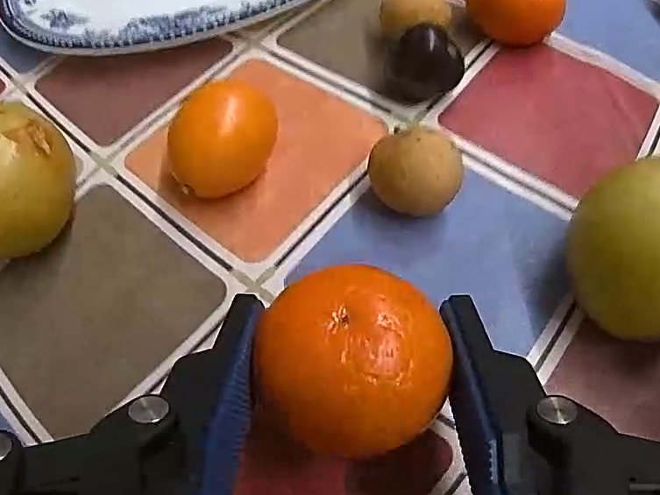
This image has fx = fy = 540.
### Suppose a leash fixed at the camera lets a toy go as far as the small tan fruit seen at (413, 168) at most. Could the toy get to the large orange seen at (350, 363)?
yes

### If this were one lens of a stereo pair, which would show the larger disparity between left and right images: the large orange seen at (350, 363) or the small tan fruit seen at (413, 168)?
the large orange

